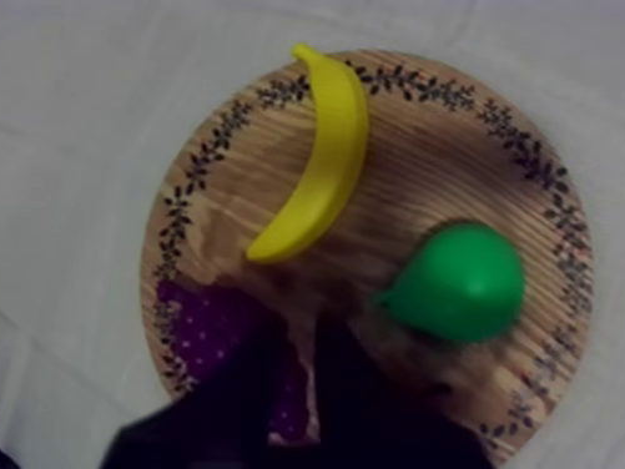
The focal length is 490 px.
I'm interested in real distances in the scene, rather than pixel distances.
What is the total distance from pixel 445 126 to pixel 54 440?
413 millimetres

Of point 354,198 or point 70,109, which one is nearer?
point 354,198

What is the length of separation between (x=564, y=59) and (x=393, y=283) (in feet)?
0.644

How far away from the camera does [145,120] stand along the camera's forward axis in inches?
14.25

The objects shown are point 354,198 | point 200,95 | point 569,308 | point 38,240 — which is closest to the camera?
point 569,308

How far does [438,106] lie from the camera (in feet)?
0.979

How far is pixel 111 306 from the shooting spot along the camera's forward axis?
0.356 m

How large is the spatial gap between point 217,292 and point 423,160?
0.155 m

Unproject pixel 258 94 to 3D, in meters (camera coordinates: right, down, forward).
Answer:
(-0.038, -0.098, 0.330)

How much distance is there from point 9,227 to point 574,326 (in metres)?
0.469

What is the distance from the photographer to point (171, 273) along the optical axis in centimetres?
33.5

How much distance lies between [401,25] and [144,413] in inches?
13.65

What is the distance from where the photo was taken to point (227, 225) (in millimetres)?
334

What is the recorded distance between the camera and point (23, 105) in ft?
1.317

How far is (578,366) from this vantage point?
0.262 meters

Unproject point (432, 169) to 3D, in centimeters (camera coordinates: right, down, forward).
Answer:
(7.7, -4.2, 30.3)

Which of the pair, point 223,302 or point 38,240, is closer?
point 223,302

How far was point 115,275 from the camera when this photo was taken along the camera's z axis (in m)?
0.357

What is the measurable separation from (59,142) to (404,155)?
296mm

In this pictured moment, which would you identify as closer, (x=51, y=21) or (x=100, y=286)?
(x=100, y=286)

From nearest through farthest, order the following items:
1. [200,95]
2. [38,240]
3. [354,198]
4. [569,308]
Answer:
[569,308] → [354,198] → [200,95] → [38,240]

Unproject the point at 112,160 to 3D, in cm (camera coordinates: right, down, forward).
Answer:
(-16.1, -6.0, 36.6)

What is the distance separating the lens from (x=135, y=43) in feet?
1.221
